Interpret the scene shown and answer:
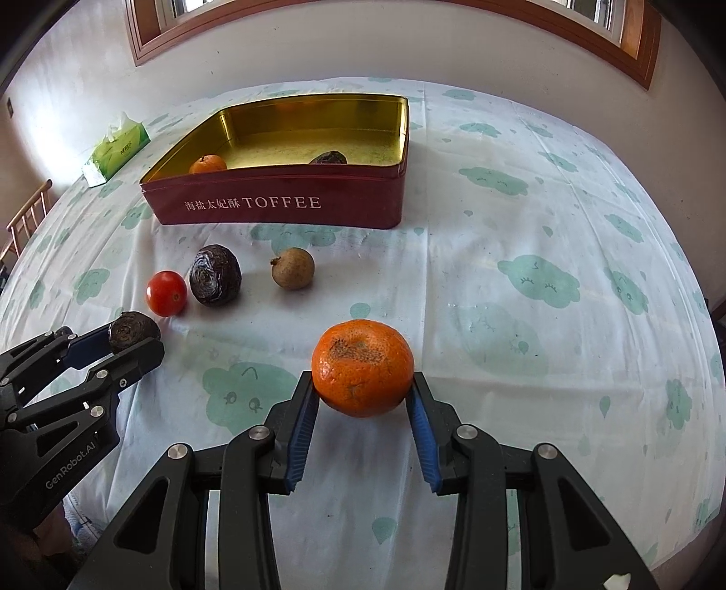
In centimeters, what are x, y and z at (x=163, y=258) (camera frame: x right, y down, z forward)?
(-16.7, -4.2, 18.9)

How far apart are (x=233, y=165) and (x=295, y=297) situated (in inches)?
8.15

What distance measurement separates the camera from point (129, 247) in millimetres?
203

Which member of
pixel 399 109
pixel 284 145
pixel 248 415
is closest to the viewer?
pixel 248 415

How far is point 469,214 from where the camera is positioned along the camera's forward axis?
20.4 cm

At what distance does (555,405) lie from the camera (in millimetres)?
126

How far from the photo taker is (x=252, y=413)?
0.430 ft

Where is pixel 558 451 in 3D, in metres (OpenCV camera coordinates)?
(0.059, 0.043, 0.060)

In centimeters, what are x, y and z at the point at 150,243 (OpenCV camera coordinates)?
(-19.9, -6.1, 20.3)

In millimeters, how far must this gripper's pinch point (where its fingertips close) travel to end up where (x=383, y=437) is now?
28

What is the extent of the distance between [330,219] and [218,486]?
0.581ft

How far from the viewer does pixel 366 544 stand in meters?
0.096

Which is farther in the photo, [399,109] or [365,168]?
[399,109]

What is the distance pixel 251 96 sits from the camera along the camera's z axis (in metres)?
0.420

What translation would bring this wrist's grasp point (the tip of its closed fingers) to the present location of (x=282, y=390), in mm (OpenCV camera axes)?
(-42, 6, 9)

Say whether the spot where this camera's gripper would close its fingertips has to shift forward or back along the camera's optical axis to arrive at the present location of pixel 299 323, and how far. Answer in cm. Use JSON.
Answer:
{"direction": "forward", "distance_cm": 2.9}

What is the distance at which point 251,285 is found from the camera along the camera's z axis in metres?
0.173

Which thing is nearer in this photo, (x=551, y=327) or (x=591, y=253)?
(x=551, y=327)

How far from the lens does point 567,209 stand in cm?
21.6

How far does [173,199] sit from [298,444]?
22.4cm

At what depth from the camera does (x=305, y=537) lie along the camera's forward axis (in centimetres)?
9.7

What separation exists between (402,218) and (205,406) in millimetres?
183

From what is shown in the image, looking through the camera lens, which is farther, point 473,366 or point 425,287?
point 425,287

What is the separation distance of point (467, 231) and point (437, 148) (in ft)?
0.453

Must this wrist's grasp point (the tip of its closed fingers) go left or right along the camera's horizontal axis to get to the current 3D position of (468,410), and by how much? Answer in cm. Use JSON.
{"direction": "right", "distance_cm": 5.4}

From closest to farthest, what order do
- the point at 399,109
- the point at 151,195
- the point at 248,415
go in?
the point at 248,415 → the point at 151,195 → the point at 399,109
